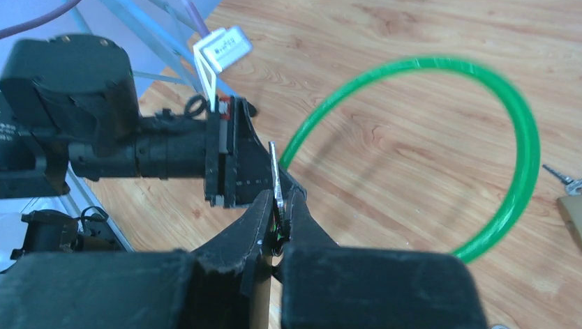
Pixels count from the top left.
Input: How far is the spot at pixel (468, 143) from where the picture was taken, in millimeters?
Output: 366
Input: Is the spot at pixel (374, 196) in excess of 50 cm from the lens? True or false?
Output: False
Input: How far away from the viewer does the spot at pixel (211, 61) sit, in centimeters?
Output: 24.6
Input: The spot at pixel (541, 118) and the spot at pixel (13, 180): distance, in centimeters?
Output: 51.3
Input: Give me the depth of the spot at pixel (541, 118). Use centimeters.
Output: 34.7
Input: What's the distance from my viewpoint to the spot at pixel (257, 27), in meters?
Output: 0.614
